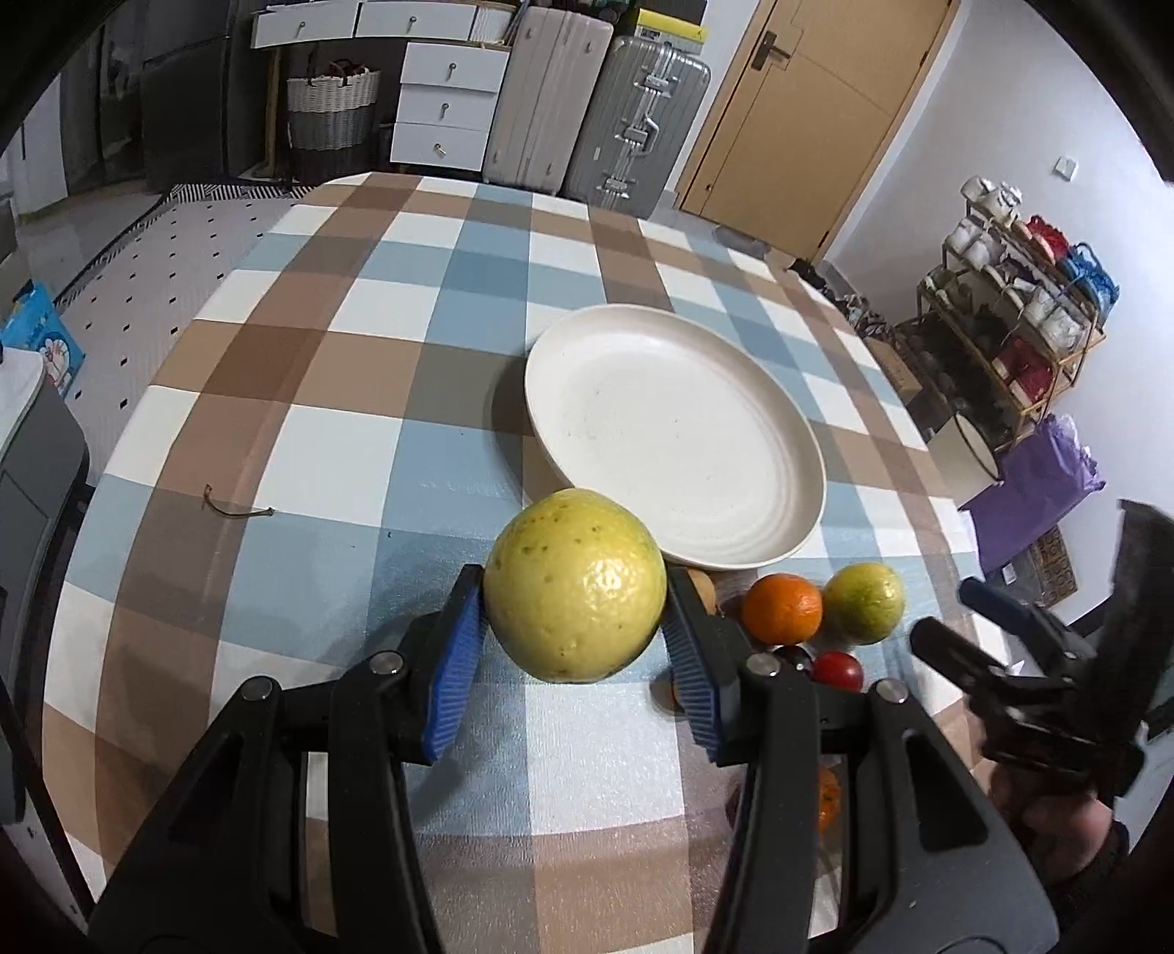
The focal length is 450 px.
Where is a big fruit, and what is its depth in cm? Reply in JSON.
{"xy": [574, 585], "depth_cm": 9.7}
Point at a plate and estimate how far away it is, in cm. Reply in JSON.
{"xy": [672, 433], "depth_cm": 27.3}
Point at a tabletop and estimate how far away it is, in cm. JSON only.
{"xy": [353, 440], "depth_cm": 21.0}
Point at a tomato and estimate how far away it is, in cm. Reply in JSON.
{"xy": [837, 670], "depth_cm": 17.6}
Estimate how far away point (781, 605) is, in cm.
18.4
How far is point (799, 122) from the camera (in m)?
1.700
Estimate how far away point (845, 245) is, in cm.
230.6
